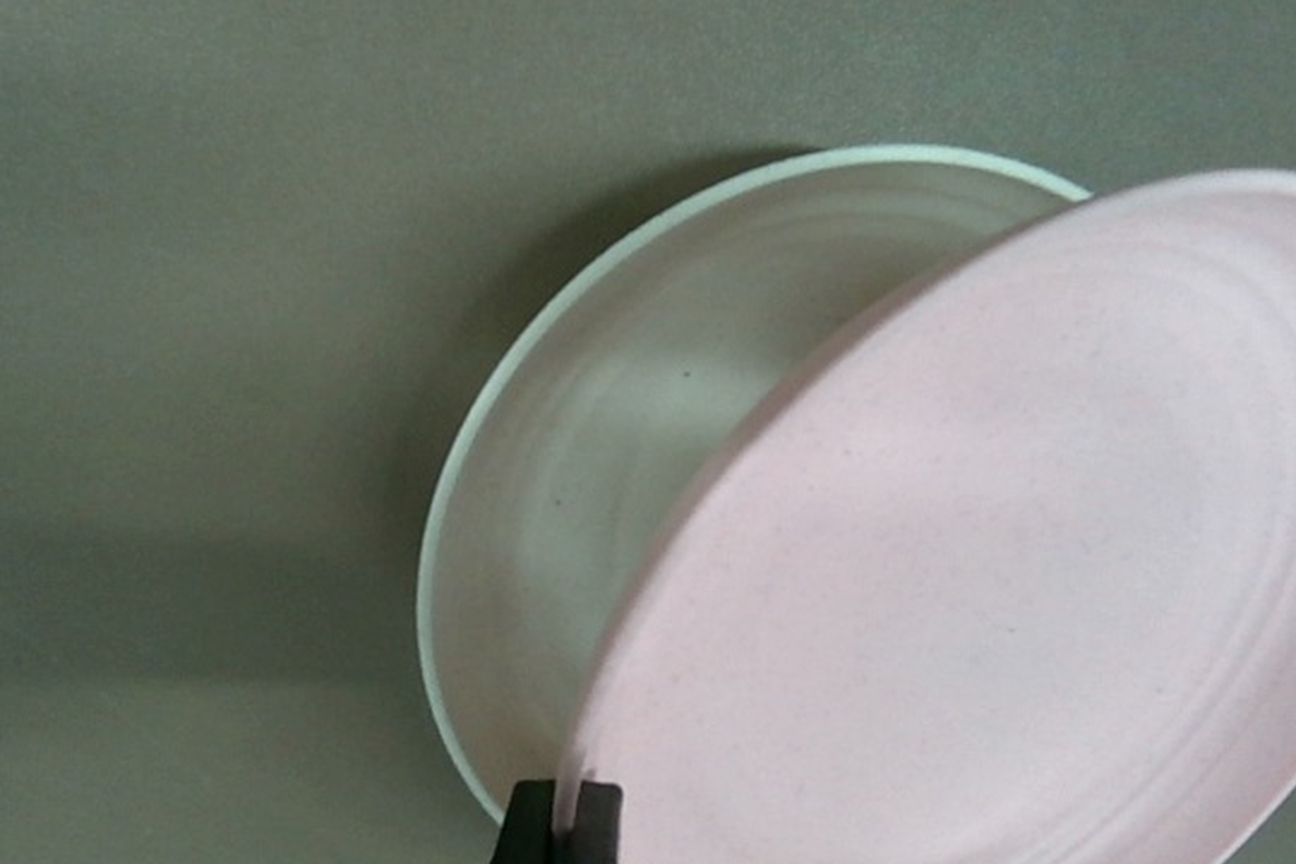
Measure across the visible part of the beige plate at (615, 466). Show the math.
True size ~ 15.3 cm
Opposite edges: (422, 676), (914, 147)
Apparent size = sqrt((914 - 422)**2 + (676 - 147)**2) = 722 px
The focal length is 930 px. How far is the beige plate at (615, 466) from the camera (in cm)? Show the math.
Depth = focal length * true size / apparent size = 930 * 15.3 / 722 = 19.7 cm
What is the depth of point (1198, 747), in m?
0.202
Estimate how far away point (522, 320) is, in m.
0.202
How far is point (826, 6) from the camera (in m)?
0.187
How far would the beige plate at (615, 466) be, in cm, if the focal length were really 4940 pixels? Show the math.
Depth = focal length * true size / apparent size = 4940 * 15.3 / 722 = 104.7 cm
